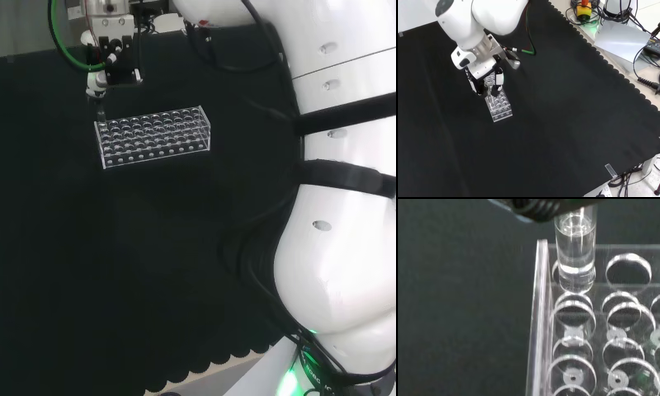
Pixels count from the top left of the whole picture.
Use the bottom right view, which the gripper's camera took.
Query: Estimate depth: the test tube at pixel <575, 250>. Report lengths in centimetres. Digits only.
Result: 19.1
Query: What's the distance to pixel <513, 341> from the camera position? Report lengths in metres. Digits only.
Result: 0.272
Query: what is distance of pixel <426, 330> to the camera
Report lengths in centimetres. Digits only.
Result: 28.0
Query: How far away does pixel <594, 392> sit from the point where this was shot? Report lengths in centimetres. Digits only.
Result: 24.9
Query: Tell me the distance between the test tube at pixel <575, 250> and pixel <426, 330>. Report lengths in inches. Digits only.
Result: 5.1
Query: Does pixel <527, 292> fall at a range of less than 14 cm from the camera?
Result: no
